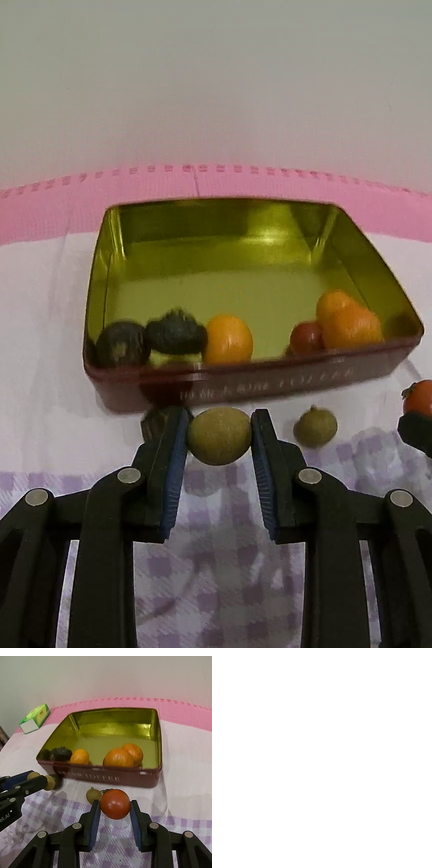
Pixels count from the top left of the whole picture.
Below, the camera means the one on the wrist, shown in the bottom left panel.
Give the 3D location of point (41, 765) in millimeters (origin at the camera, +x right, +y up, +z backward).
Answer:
(-133, -4, -216)

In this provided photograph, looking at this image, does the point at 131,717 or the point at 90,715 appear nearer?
the point at 131,717

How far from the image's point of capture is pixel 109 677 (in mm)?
363

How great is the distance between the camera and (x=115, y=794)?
11.0 cm

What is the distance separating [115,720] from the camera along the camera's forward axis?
29.9 cm

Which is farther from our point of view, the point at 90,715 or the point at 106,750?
the point at 90,715

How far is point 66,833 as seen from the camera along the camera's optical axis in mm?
67

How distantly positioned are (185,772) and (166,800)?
72 millimetres

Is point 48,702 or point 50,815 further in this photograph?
point 48,702

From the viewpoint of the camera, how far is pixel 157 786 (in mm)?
176

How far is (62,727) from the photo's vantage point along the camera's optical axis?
28.9 centimetres

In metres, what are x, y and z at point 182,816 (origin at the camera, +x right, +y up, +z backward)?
(0.113, -0.079, -0.134)

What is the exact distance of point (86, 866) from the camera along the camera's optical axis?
4.70 inches

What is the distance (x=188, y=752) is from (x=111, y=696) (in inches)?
14.08

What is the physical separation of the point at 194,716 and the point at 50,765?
1.343 ft

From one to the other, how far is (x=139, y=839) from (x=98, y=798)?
11.0cm

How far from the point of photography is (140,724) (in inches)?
11.06
